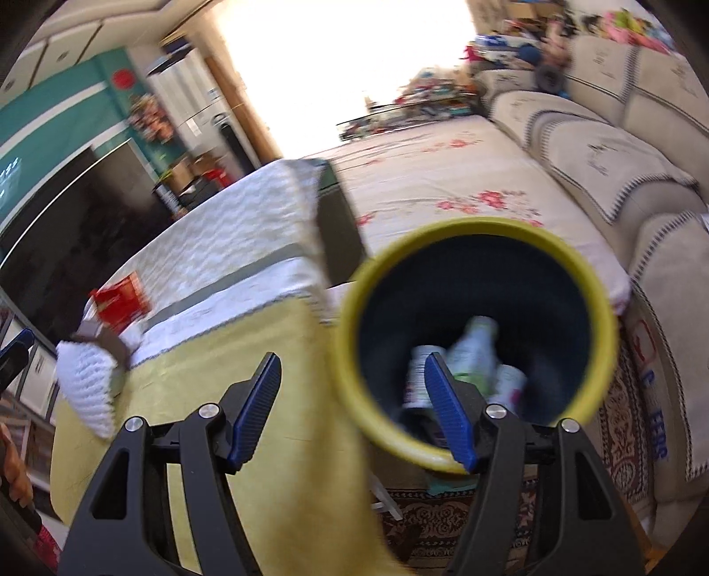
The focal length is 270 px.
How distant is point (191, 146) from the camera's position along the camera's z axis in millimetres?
1983

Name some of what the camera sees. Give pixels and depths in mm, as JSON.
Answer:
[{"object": "bin", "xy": [350, 310], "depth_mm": 238}]

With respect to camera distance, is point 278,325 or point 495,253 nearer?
point 278,325

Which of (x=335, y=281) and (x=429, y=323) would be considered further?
(x=335, y=281)

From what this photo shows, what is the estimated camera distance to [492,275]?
26.7 cm

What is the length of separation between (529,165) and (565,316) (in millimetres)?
1315

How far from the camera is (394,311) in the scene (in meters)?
0.288

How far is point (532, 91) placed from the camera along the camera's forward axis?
113.6 centimetres

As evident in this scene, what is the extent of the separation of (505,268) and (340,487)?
25.1 cm

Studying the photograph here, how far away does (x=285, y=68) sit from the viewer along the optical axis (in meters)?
1.931

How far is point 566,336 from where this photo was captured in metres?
0.193

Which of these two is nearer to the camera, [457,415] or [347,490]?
[457,415]

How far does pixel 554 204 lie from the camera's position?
84.5 centimetres

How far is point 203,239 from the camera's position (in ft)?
1.216

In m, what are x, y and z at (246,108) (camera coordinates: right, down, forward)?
(-1.072, -1.841, 2.167)

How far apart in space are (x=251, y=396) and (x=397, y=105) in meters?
2.571

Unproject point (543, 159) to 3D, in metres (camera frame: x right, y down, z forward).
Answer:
(0.912, -0.619, 0.944)

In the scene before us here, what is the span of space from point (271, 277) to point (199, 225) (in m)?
0.269
